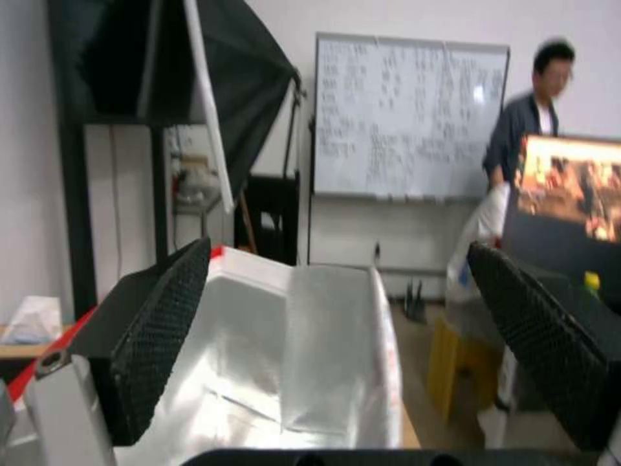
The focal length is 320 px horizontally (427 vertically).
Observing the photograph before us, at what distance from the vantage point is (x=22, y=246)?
69.2cm

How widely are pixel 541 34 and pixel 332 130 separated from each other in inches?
74.40

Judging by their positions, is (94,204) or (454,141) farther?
(454,141)

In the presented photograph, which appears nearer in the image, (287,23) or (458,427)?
(458,427)

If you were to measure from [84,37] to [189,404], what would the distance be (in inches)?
25.08

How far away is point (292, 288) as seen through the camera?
37.9 cm

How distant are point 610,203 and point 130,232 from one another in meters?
1.607

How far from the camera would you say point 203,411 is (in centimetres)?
39.0

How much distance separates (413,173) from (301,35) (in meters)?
1.214

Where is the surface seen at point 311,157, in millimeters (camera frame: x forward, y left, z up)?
(2401, -8, 440)

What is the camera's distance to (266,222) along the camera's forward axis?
2712 mm

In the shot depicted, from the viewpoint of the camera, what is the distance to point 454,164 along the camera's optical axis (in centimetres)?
252.9

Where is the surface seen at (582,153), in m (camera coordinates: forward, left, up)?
(0.952, -0.836, 0.188)

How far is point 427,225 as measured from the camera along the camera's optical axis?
285.5cm

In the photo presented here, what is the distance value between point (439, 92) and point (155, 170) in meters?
2.069

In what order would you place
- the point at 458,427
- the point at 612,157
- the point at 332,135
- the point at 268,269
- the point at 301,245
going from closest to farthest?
the point at 268,269 < the point at 612,157 < the point at 458,427 < the point at 332,135 < the point at 301,245

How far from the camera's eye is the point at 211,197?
189.0 centimetres

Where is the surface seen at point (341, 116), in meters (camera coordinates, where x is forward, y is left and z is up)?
(2.358, -0.236, 0.663)

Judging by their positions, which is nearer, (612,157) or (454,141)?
(612,157)

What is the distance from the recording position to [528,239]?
3.384ft

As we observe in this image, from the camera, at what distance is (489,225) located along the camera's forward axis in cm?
159.9

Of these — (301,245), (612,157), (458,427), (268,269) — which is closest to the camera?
(268,269)

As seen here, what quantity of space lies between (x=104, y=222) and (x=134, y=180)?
21.6 centimetres
